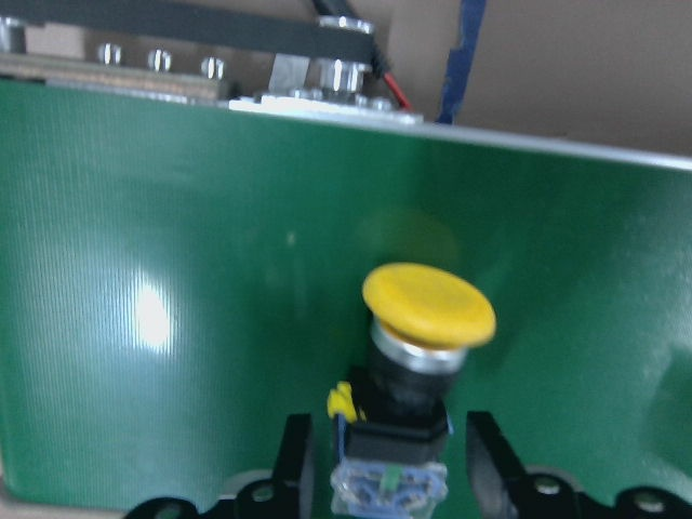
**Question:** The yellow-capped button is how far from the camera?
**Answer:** 5.7 inches.

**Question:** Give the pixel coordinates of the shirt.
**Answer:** Not in view.

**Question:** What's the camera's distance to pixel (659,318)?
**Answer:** 6.7 inches.

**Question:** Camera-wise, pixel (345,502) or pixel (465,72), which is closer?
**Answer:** Pixel (345,502).

